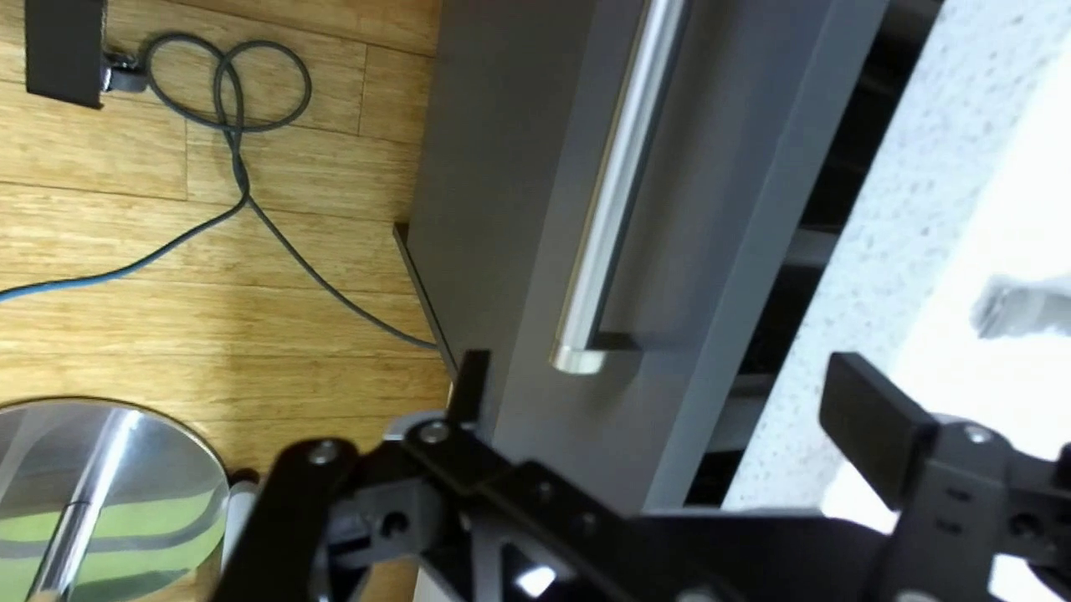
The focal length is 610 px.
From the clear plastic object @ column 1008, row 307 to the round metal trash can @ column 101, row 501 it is 1.350 m.
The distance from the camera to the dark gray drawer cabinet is 0.554 m.
